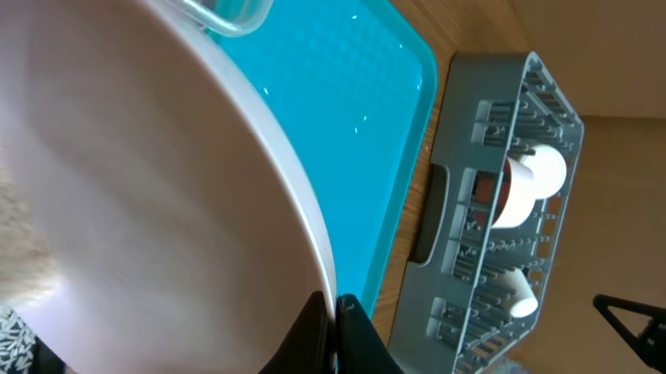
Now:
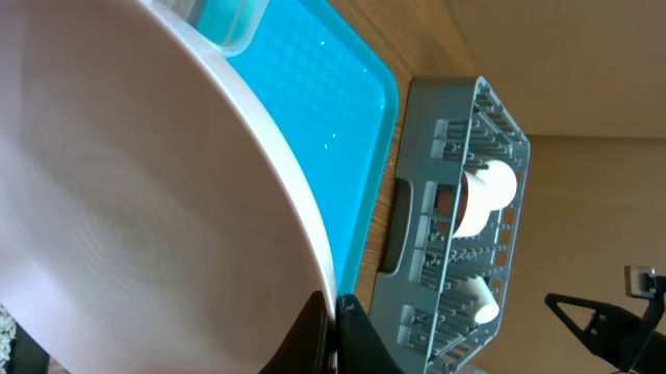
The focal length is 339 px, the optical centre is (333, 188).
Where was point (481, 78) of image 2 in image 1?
[532, 54]
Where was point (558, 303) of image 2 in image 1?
[609, 307]
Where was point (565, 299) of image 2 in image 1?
[617, 303]
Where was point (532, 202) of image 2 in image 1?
[582, 191]
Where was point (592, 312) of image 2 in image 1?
[649, 319]
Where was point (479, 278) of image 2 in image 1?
[517, 271]
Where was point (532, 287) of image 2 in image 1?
[576, 280]
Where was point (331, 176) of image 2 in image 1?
[361, 161]
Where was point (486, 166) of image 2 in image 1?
[532, 152]
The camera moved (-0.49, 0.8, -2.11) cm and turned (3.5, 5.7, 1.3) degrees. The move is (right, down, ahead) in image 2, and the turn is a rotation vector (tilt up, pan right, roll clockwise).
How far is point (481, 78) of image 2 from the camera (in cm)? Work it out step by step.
In image 1: (532, 54)
Lens distortion: small
With the camera's turn undone = (532, 54) rotated by (-3.5, -5.7, -1.3) degrees = (483, 80)
Shift in x = 483 - 481 = 2 px, too small to triangulate
Depth by eye ≈ 49.5 cm
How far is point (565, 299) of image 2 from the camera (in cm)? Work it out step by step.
In image 1: (617, 303)
Lens distortion: small
With the camera's turn undone = (617, 303) rotated by (-3.5, -5.7, -1.3) degrees = (572, 311)
Shift in y = 311 - 299 = 12 px
Pixels from centre = 311 - 188 = 123 px
Depth = (focal length × move down - pixels from centre × move ahead) / shift = (339 × 0.8 - 123 × (-2.11)) / 12 = (271.2 - (-259.53)) / 12 = 530.73 / 12 = 44.2 cm
